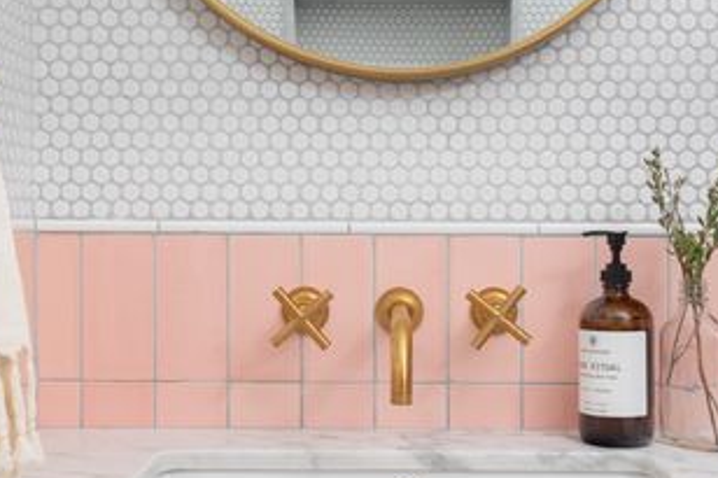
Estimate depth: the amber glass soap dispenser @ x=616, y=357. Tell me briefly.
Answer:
Looks like 145 cm.
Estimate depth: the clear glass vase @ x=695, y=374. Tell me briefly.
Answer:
Looks like 148 cm.
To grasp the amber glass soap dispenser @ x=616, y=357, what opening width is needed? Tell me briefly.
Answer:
About 7 cm, judging by the image.
